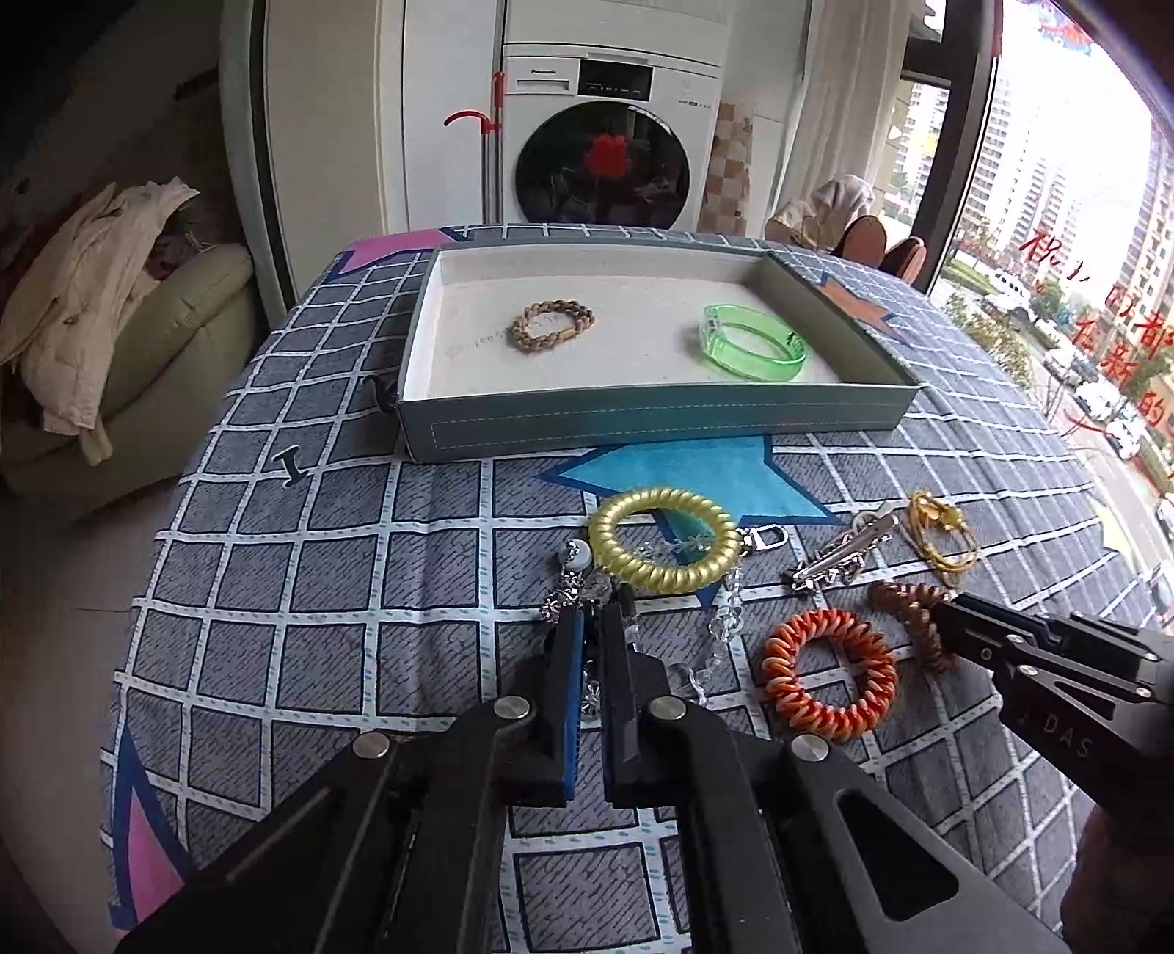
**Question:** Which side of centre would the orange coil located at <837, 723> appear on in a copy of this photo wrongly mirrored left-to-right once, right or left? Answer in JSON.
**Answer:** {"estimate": "left"}

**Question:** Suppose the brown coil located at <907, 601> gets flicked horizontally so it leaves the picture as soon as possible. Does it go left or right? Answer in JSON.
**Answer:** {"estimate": "right"}

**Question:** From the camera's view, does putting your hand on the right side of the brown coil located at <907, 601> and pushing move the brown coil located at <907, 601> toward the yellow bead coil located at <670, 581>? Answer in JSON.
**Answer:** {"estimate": "yes"}

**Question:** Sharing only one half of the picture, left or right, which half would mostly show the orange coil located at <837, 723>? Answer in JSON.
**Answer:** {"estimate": "right"}

